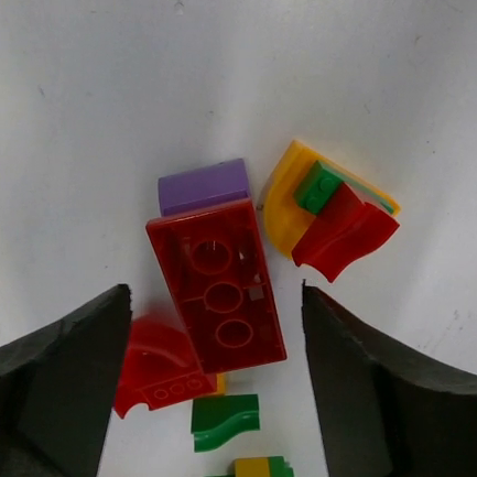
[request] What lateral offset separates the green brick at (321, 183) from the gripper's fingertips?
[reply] Right 4cm.
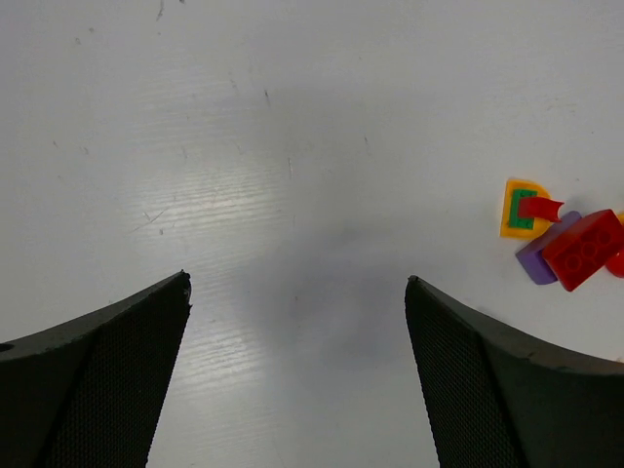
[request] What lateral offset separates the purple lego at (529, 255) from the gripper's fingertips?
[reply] Right 18cm.
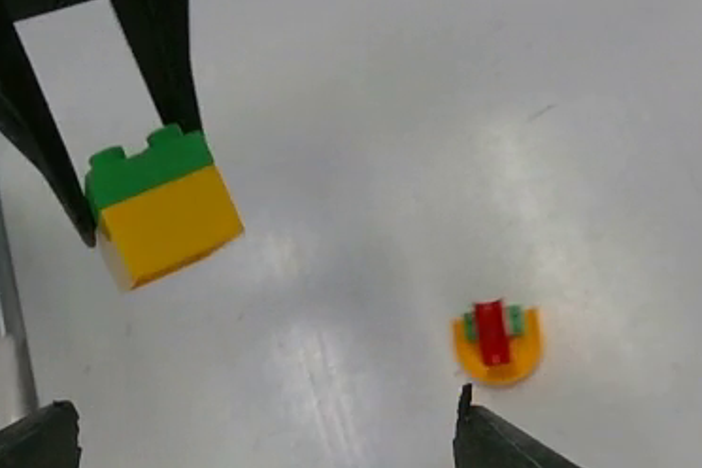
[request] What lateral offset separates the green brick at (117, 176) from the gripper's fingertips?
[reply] Left 4cm.
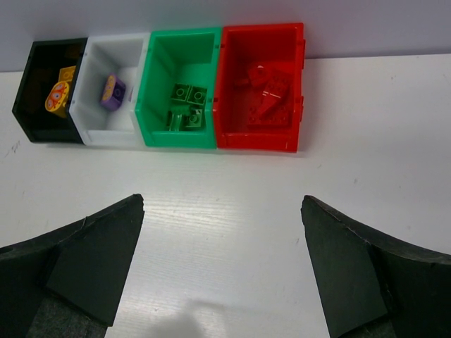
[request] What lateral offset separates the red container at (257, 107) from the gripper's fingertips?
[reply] Right 4cm.
